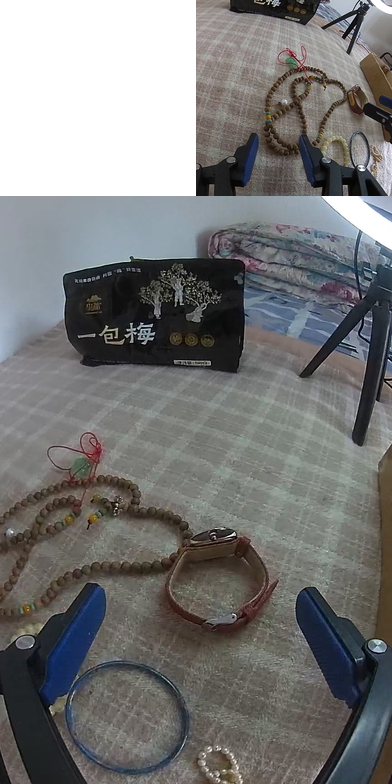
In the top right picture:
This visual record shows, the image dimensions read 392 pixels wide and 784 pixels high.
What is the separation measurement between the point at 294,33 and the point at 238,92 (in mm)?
208

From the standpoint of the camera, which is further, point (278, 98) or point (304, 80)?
point (304, 80)

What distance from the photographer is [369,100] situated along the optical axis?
10.41 inches

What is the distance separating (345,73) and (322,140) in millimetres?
182

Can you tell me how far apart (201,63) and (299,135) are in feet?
0.521

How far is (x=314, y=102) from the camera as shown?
0.575 feet

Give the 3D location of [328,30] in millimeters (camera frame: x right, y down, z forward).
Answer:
(138, -252, 399)

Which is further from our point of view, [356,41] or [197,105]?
[356,41]

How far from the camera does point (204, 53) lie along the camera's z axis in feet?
0.436

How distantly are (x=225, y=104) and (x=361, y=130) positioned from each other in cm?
22.2

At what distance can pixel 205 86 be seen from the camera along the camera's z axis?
0.115m

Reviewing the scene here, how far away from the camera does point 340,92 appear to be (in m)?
0.218

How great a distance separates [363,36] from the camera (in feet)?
5.145

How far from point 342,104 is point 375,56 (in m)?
0.262

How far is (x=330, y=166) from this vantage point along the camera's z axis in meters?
0.068

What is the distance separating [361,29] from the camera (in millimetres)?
1466

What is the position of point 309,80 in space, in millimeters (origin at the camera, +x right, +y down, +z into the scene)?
(24, -27, 187)

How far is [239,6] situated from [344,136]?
0.359 metres

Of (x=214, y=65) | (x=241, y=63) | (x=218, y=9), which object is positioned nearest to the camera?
(x=214, y=65)

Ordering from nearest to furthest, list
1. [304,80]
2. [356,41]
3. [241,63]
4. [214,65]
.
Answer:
[214,65] → [241,63] → [304,80] → [356,41]

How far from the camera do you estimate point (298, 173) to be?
0.117 metres

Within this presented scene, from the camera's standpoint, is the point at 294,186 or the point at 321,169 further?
the point at 294,186

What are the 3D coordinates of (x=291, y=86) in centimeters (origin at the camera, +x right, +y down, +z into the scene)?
(-0.3, -1.6, 16.9)
